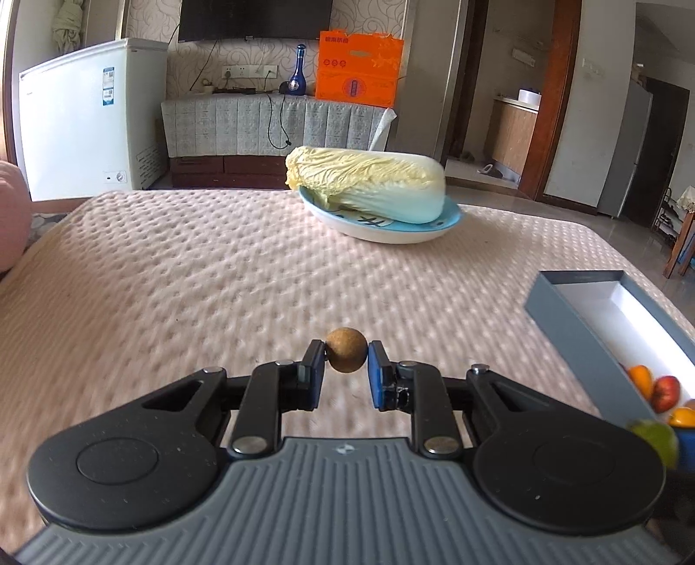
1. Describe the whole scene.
A gripper holds a small round brown object above a pale pink quilted surface, with a cabbage on a blue plate further back and a grey box of colorful round items on the right. Behind it is a room with a white chest freezer, a cloth-covered cabinet with an orange bag or box on it, and an open doorway.
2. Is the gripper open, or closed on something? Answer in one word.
Closed
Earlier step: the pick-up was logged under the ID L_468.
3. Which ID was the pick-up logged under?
L_468
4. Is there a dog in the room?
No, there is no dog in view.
5. In terms of distance from the camera, by what margin does the white freezer at x=87, y=117 exceed the napa cabbage at x=369, y=183 (metres)? No need to be exact.
~0.72 m
